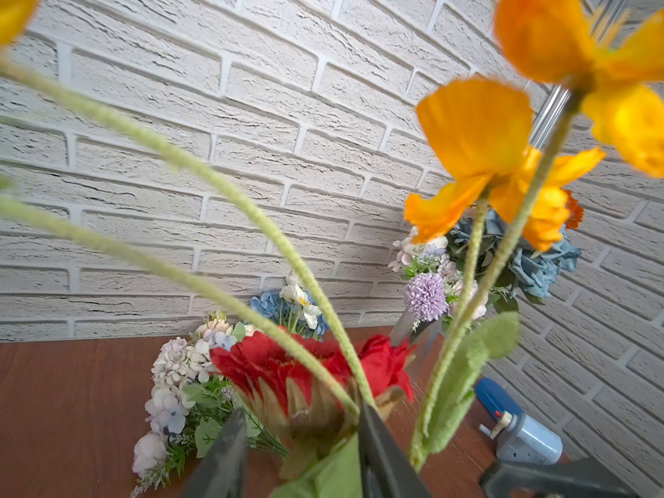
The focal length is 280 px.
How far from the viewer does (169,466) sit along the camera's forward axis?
29.8cm

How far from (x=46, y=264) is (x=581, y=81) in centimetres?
56.3

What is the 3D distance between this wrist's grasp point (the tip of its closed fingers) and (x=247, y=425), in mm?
340

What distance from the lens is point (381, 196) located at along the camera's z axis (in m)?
0.614

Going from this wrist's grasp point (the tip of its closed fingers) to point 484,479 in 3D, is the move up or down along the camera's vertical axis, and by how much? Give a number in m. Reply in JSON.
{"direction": "down", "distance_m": 0.057}

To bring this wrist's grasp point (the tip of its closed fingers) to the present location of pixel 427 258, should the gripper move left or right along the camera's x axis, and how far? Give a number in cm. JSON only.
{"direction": "right", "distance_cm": 15.4}

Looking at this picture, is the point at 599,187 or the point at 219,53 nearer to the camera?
the point at 219,53

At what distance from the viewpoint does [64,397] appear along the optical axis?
335 mm

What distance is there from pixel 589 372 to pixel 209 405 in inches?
29.04

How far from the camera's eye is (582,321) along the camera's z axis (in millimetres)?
636

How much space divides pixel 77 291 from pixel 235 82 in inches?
15.25

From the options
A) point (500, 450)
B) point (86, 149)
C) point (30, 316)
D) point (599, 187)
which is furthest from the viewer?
point (599, 187)

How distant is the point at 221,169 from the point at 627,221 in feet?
2.485

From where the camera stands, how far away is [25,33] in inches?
11.09

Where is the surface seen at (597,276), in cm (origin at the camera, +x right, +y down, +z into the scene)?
(53.3, 5.3, 62.2)

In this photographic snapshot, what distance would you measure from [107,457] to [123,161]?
355mm

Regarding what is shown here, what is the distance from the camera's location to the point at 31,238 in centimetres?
34.8

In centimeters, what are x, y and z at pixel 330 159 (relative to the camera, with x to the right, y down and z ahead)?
(-0.6, -15.2, 51.6)

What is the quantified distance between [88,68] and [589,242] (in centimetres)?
90.5

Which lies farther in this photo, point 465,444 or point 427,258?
point 465,444

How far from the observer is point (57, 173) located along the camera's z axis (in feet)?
1.102

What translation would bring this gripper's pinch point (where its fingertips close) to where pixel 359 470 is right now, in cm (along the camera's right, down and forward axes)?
(1.9, 2.2, 0.7)

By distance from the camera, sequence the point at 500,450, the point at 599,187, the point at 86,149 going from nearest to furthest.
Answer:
1. the point at 86,149
2. the point at 500,450
3. the point at 599,187

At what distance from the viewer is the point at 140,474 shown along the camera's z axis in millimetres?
285

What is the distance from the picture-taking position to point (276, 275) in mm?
574

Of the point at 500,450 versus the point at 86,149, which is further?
the point at 500,450

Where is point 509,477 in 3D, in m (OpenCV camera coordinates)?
(0.087, 0.106, 0.144)
